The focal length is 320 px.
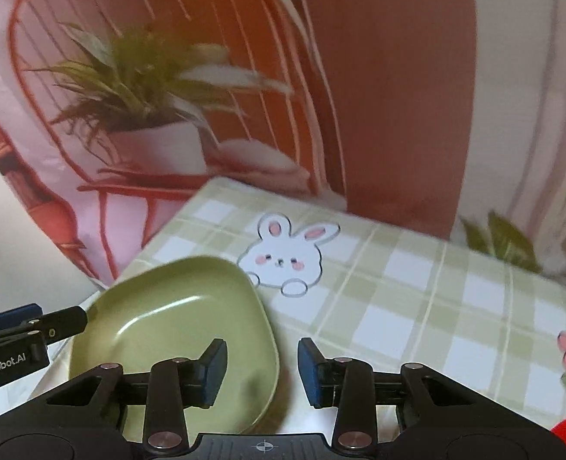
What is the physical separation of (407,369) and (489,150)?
0.20 meters

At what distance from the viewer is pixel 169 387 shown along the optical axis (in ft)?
0.23

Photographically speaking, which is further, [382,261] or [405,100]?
[382,261]

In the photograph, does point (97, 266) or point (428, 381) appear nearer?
point (428, 381)

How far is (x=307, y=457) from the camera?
0.160 feet

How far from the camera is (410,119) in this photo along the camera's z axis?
22.3 centimetres

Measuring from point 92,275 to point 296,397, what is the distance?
676mm

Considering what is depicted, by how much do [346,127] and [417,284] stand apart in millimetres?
137

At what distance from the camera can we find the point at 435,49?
17.0 cm

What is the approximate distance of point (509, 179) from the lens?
0.689ft

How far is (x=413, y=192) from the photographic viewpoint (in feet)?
0.91

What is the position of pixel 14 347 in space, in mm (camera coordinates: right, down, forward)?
(-139, 56, 117)

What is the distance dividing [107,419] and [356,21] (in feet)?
0.77

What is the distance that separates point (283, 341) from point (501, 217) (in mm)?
215

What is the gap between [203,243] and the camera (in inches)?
11.53

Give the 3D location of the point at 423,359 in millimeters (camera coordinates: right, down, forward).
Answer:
(93, 80, 184)

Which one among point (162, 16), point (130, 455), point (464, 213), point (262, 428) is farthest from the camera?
point (464, 213)

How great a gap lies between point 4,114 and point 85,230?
0.963 feet

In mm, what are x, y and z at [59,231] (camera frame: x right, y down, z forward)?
(-508, -13, 617)

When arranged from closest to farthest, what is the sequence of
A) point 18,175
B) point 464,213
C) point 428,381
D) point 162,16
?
point 428,381 < point 162,16 < point 464,213 < point 18,175

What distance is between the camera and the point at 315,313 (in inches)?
8.74

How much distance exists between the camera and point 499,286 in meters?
0.21
